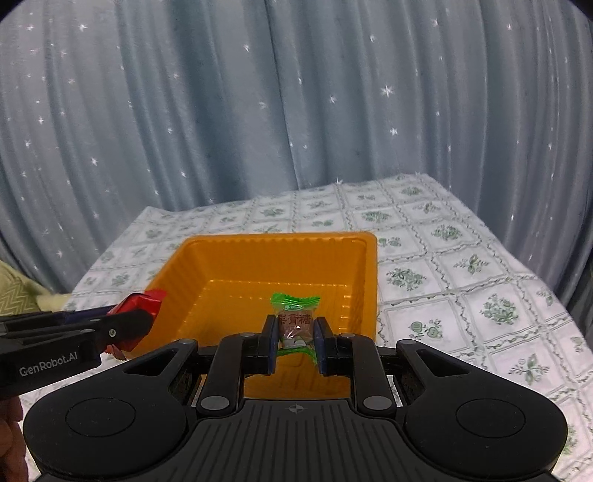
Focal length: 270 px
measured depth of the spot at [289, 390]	25 centimeters
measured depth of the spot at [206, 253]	39 centimeters
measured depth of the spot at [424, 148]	61 centimeters
